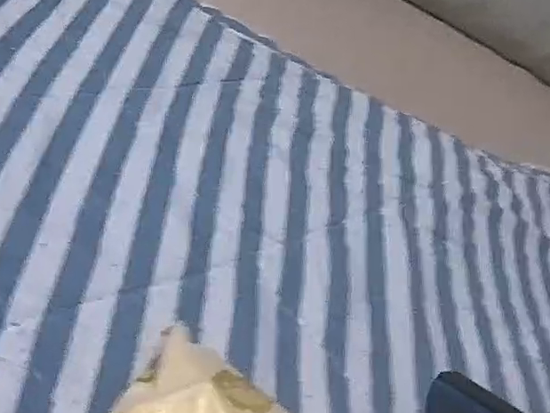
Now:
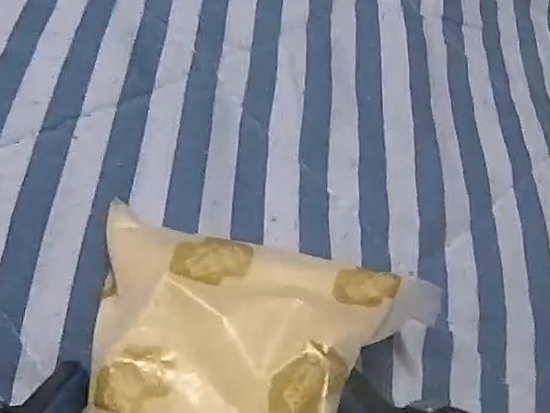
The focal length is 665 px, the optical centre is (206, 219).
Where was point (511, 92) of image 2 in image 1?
[484, 300]
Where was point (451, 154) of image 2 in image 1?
[440, 351]
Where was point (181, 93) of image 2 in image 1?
[231, 276]
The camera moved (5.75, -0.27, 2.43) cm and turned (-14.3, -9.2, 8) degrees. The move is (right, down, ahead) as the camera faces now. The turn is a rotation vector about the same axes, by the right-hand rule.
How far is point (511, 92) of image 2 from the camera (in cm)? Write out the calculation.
Match in image 1: (484, 300)
Lens distortion: too large to triangulate
Estimated depth ≈ 26.5 cm
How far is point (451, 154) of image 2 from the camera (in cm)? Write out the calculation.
Match in image 1: (440, 351)
Lens distortion: too large to triangulate
Estimated depth ≈ 23.7 cm
